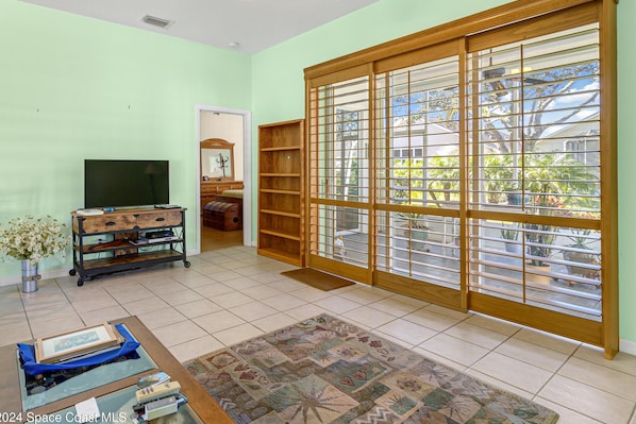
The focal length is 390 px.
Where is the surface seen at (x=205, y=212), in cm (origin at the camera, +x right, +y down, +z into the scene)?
(-252, 0, 882)

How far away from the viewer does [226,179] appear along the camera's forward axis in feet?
32.9

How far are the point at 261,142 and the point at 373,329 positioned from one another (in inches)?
140

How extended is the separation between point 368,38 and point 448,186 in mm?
2029

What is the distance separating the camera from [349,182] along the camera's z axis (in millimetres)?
4759

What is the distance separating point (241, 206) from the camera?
8152mm

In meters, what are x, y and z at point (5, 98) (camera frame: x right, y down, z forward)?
(-3.41, -1.24, 4.32)

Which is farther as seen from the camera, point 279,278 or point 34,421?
point 279,278

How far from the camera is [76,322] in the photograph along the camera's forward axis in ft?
10.9

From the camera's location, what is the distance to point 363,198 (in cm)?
444

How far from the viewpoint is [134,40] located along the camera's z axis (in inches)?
203

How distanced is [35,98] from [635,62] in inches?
223

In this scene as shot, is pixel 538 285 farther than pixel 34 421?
Yes

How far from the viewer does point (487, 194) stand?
3.34 m

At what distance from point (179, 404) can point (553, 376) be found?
221 cm

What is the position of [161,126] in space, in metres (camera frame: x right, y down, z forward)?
(-2.18, -1.18, 5.47)

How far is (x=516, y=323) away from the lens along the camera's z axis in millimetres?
3138

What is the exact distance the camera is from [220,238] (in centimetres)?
723

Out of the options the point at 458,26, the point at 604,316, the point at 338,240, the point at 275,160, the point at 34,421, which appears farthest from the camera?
the point at 275,160

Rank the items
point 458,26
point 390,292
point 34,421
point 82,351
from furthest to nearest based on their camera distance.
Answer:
point 390,292, point 458,26, point 82,351, point 34,421

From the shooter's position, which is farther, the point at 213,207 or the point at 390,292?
the point at 213,207

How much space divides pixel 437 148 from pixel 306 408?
2661 millimetres

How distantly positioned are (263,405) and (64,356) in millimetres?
989
